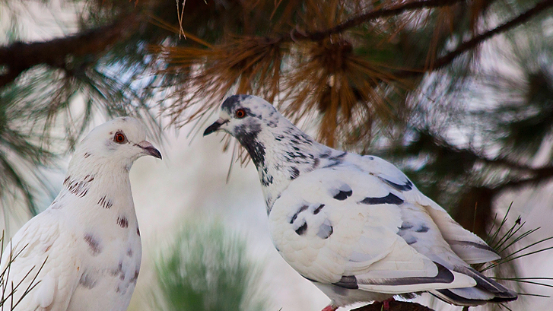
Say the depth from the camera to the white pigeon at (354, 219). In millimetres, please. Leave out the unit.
811

